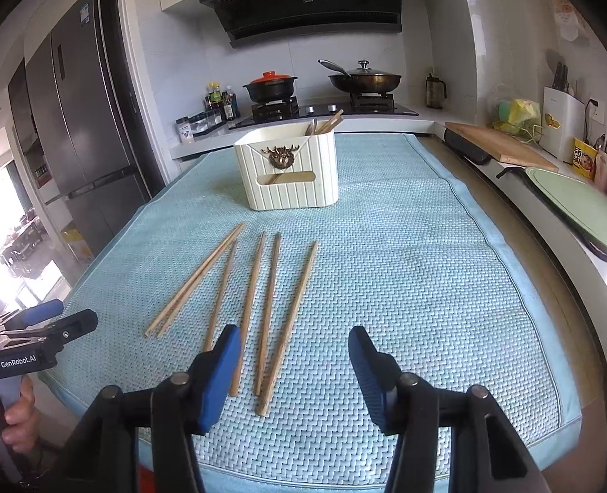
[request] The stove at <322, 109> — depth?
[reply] Around 91.9 cm.
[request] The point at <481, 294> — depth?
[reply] Around 23.4 cm.
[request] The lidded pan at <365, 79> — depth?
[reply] Around 81.5 cm.
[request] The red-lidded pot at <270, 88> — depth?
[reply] Around 93.1 cm.
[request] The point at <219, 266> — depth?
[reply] Around 33.5 cm.
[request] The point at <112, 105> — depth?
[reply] Around 70.0 cm.
